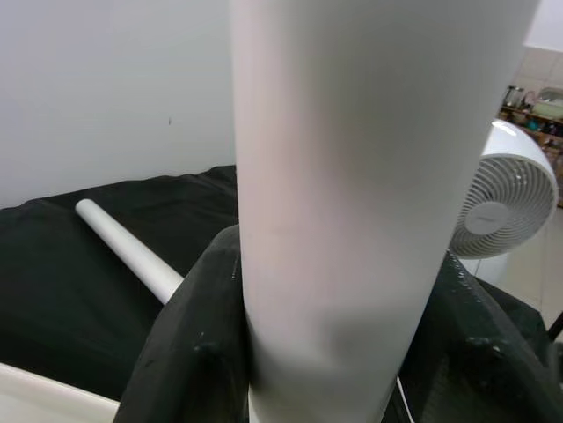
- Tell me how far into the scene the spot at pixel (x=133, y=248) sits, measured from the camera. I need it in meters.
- 0.458 m
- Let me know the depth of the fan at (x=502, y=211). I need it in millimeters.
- 597 mm
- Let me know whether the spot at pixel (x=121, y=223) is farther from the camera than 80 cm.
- no
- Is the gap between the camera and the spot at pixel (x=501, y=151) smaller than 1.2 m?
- yes
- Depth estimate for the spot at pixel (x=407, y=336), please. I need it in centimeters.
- 6.2 cm
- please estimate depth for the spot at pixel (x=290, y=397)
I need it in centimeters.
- 6.4 cm
